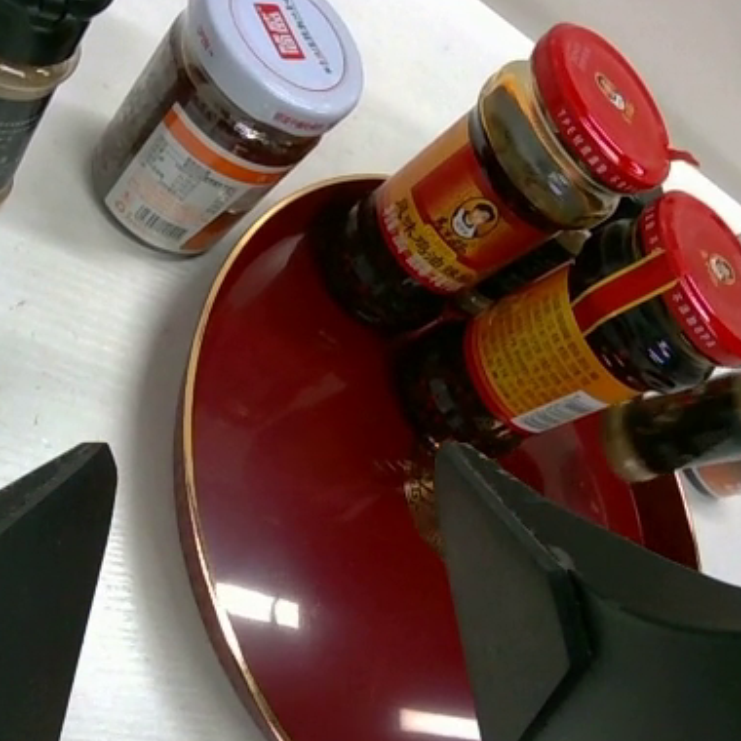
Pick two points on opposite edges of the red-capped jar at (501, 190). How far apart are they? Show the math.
Actual size ≈ 14.0 cm
Endpoints: (352, 311), (640, 78)
Apparent size = √((640 − 352)² + (311 − 78)²) = 370 px
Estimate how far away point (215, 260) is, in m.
0.314
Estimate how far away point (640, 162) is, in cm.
25.1
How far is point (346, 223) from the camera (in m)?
0.330
